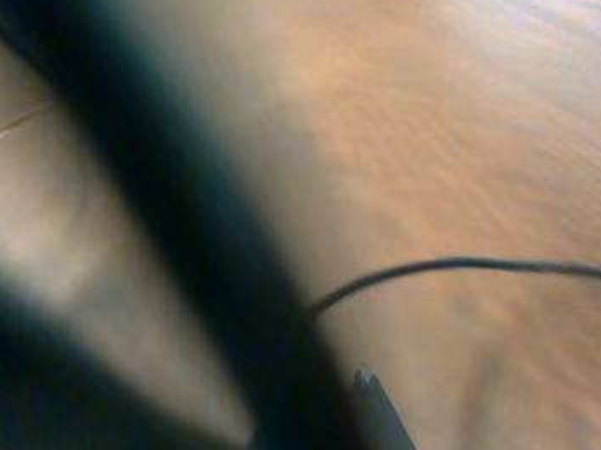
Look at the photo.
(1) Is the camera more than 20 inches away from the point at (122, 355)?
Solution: no
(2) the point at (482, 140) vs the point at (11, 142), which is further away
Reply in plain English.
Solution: The point at (11, 142), it's more distant.
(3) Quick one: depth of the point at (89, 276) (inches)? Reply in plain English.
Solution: It's about 17.8 inches away.
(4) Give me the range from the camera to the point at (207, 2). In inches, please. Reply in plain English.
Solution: Its depth is about 32.5 inches.
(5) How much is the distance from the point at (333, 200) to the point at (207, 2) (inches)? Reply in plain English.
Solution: It's about 21.9 inches.
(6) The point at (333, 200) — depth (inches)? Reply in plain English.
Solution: Depth: 15.6 inches.
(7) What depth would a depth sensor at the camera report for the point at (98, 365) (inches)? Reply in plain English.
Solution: Maybe 14.6 inches.
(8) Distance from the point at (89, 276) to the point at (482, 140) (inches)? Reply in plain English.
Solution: 12.6 inches
